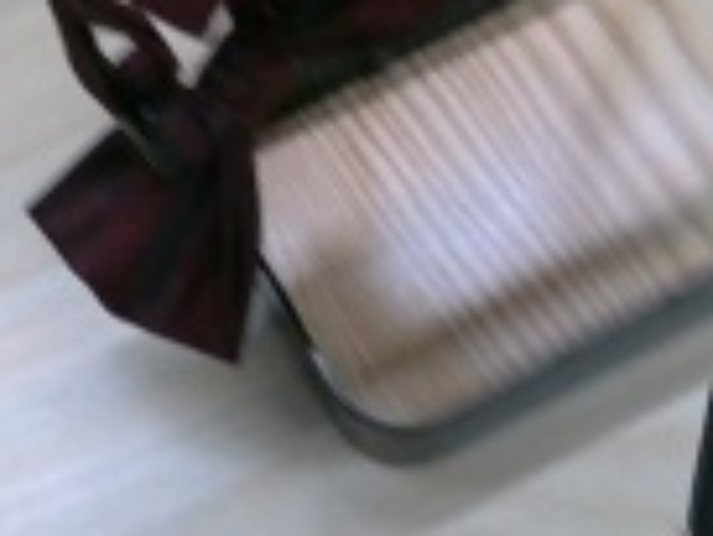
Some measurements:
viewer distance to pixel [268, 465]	27.1 centimetres
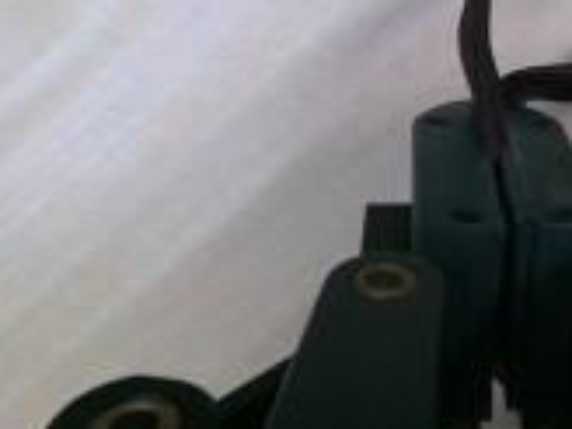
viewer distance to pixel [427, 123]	12.1 centimetres
